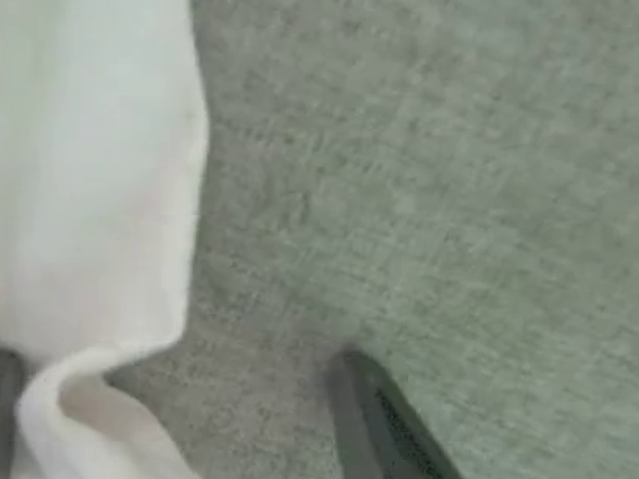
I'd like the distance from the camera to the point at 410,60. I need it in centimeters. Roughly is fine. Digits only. 11
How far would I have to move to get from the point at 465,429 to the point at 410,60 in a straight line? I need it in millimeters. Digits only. 55
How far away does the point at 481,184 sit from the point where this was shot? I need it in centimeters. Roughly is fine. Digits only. 11
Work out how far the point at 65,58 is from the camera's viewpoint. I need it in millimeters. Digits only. 96
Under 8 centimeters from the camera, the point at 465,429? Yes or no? no
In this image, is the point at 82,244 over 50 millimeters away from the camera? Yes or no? yes
